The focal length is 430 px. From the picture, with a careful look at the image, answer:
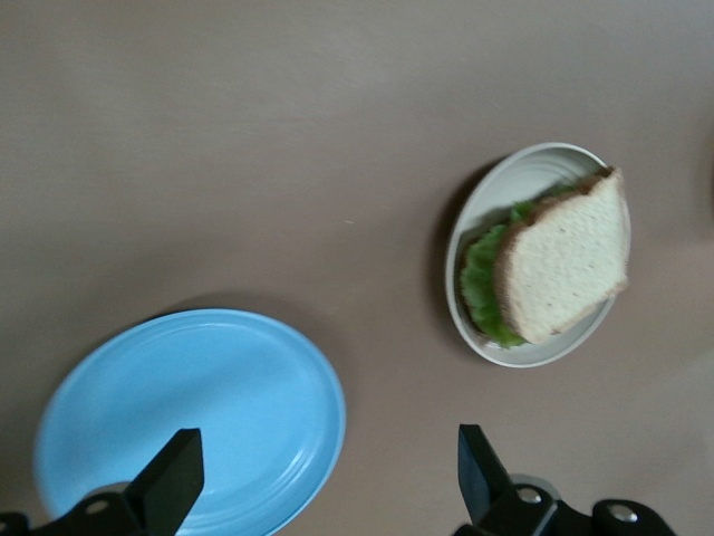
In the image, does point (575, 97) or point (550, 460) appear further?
point (550, 460)

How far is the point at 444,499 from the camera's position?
1.411 feet

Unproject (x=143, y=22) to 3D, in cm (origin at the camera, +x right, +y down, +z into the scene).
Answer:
(-13.0, -14.9, 25.6)

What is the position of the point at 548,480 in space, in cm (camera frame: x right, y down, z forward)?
(21.1, 23.3, 48.1)

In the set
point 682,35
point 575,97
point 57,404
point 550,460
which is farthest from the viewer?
point 550,460

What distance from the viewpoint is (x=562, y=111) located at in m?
0.38

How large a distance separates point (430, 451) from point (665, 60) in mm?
432

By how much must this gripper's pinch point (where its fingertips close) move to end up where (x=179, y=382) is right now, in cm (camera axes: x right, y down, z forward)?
(-11.7, 1.5, 13.8)

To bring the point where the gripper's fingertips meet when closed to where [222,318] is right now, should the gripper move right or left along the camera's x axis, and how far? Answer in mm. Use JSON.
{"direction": "left", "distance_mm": 84}

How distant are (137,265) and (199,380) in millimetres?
91

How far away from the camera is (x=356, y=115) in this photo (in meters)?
0.32

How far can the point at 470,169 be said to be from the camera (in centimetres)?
35.9

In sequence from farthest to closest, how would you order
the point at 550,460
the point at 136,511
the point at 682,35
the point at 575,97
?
the point at 550,460 → the point at 682,35 → the point at 575,97 → the point at 136,511

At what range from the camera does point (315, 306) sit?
335 millimetres

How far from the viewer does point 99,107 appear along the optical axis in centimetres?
25.8

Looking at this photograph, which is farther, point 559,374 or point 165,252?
point 559,374

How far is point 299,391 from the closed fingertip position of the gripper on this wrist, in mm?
176

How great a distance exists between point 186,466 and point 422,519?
0.36 m

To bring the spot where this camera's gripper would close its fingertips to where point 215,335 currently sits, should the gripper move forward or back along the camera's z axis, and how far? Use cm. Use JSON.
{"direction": "forward", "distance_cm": 13.7}

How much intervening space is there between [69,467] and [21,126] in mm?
213

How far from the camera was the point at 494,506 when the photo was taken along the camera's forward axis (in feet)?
0.34

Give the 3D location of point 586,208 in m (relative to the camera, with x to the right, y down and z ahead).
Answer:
(0.188, -0.054, 0.358)

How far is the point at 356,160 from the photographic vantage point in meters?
0.32

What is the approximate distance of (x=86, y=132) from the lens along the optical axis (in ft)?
0.85

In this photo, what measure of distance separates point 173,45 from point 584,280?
0.36 metres

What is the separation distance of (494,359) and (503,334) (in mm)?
35

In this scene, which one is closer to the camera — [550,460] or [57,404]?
[57,404]
